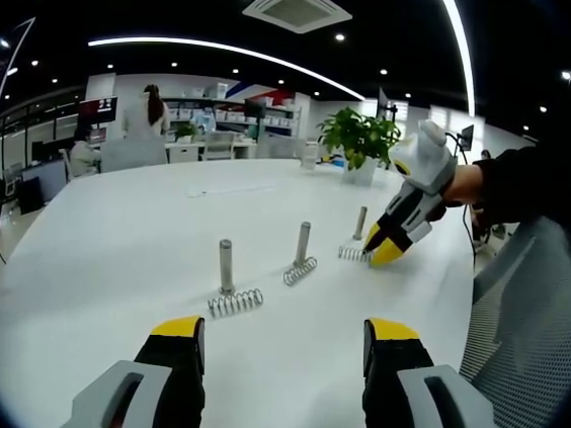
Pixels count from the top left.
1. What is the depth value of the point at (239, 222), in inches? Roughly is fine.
15
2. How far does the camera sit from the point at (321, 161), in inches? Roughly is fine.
56
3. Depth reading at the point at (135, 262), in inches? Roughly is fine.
9
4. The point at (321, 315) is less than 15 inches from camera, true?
yep
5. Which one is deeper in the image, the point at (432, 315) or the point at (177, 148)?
point at (177, 148)
